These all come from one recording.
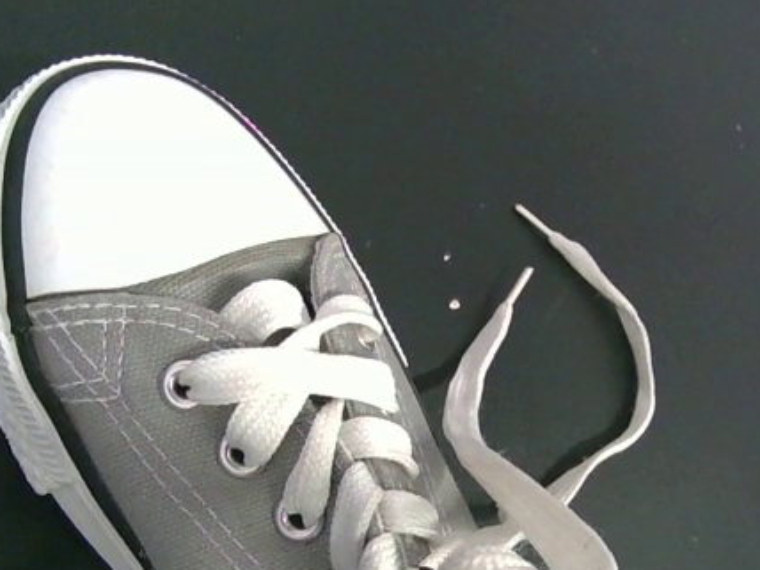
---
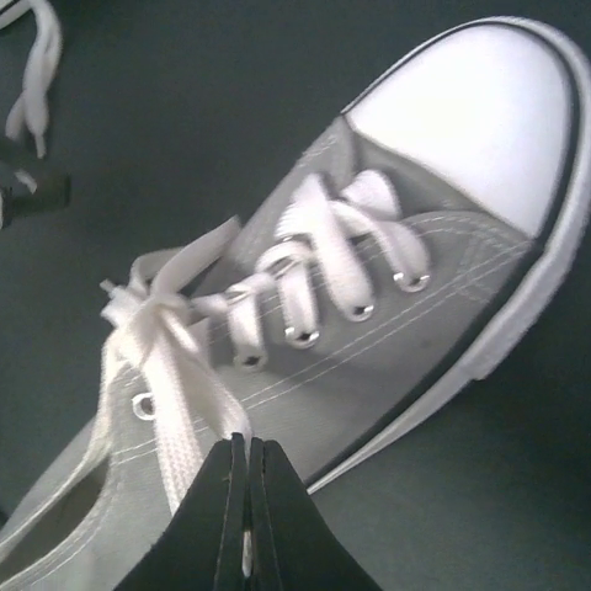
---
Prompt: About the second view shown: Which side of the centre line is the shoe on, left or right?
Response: right

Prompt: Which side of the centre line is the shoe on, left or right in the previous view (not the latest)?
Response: left

